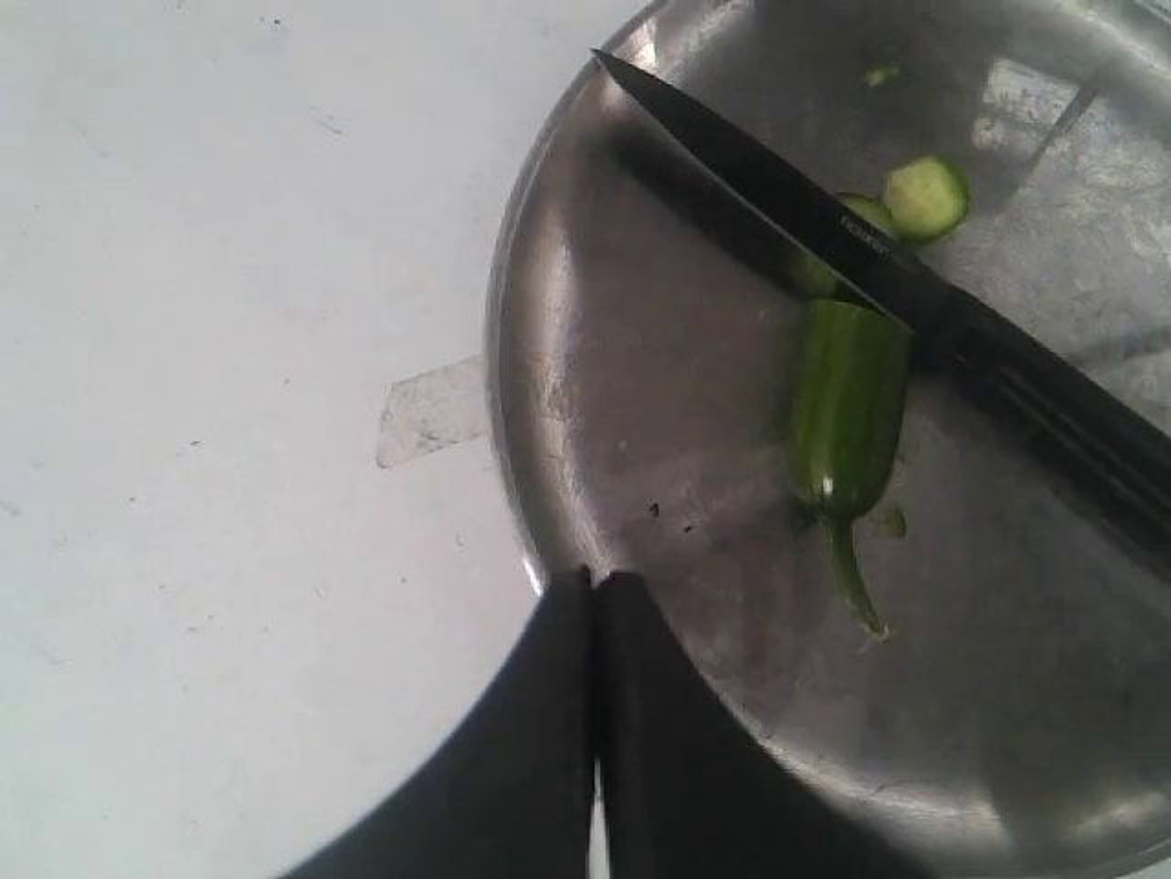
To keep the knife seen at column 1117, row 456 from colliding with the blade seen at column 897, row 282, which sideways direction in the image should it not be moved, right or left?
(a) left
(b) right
(a) left
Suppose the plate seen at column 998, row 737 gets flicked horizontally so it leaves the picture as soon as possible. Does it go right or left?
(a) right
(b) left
(a) right
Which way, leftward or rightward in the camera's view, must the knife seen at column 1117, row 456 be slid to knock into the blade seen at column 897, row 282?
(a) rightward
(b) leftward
(b) leftward
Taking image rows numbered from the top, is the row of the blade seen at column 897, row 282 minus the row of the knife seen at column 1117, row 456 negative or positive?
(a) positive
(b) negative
(b) negative
